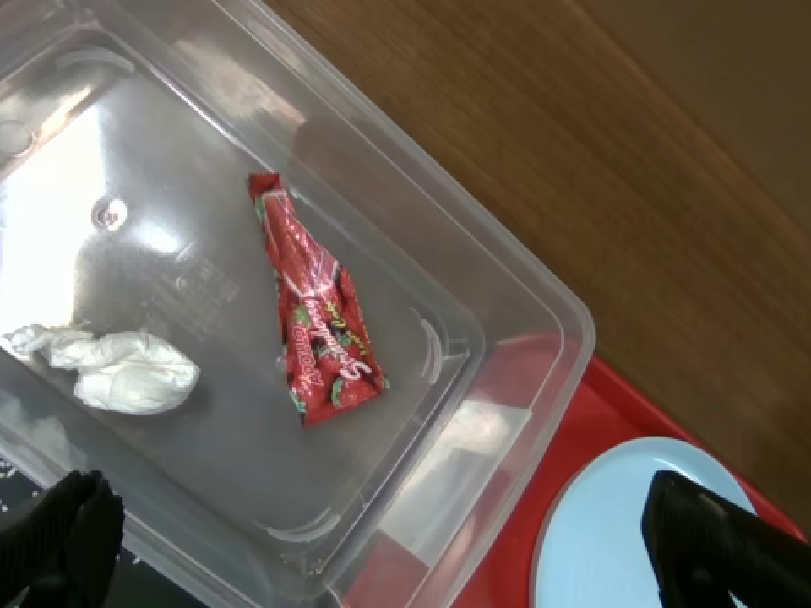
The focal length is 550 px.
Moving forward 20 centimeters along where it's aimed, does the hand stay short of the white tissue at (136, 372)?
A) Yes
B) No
B
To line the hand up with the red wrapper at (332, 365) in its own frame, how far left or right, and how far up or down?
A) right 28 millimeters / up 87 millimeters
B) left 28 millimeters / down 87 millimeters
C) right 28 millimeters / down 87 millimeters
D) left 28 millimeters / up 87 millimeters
B
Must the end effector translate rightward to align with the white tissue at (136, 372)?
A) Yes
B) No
B
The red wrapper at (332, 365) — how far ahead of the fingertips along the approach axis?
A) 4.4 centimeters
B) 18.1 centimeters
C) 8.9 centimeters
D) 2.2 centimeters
B
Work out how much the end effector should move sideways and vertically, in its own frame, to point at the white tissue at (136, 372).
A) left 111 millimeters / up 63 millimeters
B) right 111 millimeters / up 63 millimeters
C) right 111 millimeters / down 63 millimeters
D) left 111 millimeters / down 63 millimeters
D
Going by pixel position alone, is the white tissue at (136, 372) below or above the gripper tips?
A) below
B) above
B
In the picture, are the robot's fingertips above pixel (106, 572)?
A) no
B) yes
B
